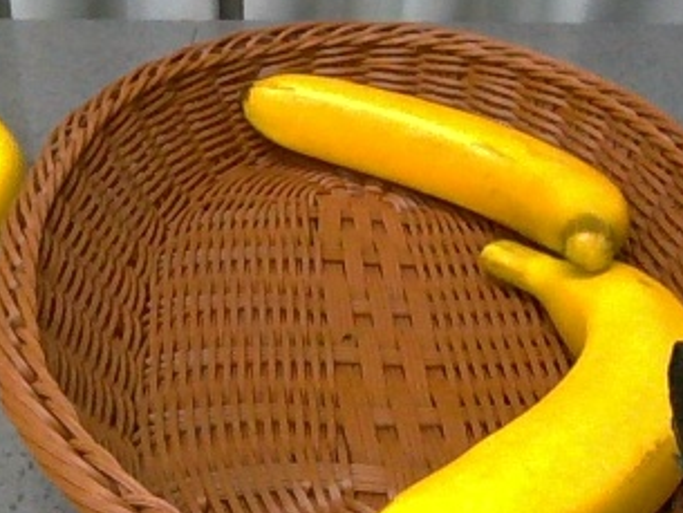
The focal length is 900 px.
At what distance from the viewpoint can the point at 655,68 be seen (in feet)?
1.968

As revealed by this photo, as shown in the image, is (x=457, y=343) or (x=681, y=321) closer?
(x=681, y=321)

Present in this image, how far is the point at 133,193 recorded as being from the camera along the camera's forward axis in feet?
1.212

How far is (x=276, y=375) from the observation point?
317 millimetres

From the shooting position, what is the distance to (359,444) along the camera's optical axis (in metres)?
0.295

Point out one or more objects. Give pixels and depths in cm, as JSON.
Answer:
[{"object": "banana basket", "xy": [32, 303], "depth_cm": 25.5}]

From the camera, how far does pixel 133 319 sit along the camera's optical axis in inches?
12.84

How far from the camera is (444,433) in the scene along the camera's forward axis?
30.2 centimetres

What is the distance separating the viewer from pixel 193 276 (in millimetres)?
357

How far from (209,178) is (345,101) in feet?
0.237

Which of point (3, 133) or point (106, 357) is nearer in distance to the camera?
point (106, 357)

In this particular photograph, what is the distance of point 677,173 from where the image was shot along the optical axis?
0.356m

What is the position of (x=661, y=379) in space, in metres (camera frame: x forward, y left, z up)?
(0.273, -0.090, -0.034)

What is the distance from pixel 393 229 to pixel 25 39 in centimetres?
33.7

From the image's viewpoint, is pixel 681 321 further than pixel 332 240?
No

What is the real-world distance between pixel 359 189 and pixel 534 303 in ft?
0.332

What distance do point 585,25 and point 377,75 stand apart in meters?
0.280

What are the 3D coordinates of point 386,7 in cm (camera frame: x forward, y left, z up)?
(66.7, -3.3, 18.6)
